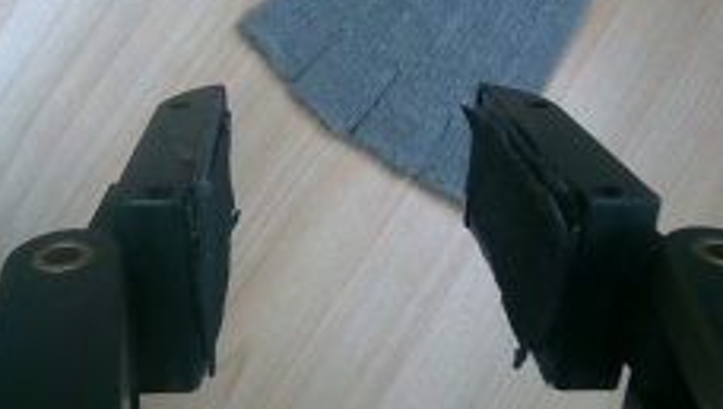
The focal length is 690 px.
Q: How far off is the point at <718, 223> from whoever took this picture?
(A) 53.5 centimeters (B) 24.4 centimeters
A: (B) 24.4 centimeters
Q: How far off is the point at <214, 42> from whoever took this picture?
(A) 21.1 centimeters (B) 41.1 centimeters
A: (A) 21.1 centimeters
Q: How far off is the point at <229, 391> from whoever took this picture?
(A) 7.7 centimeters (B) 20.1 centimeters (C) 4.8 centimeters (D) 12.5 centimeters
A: (B) 20.1 centimeters
